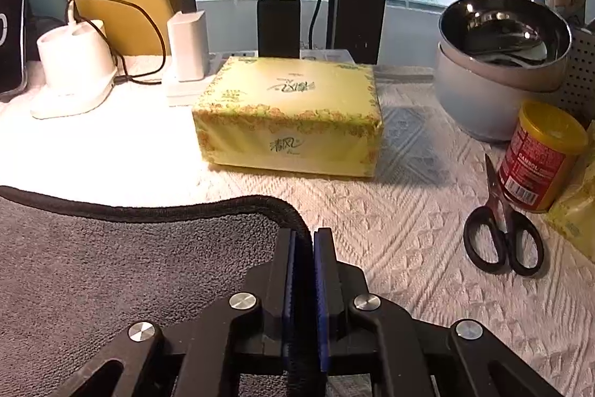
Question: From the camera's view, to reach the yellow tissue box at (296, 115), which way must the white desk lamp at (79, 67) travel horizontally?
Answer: Right

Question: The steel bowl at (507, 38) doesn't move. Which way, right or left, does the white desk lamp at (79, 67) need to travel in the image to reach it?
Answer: Right

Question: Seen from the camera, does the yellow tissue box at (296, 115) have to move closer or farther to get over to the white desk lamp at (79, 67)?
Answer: Farther

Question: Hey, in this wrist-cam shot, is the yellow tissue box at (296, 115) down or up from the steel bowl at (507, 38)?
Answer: Down

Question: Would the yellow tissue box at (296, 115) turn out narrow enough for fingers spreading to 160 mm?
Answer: Yes

